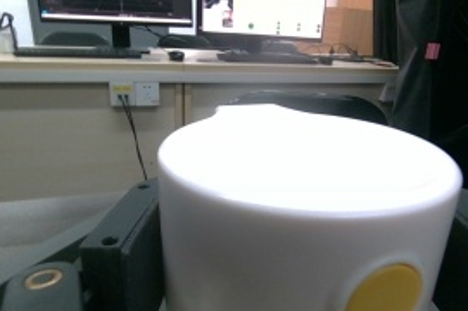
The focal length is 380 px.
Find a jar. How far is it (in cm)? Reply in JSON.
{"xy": [303, 246], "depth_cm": 5.7}
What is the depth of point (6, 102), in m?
1.23
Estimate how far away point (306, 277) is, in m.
0.06
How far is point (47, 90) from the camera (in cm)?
125.5
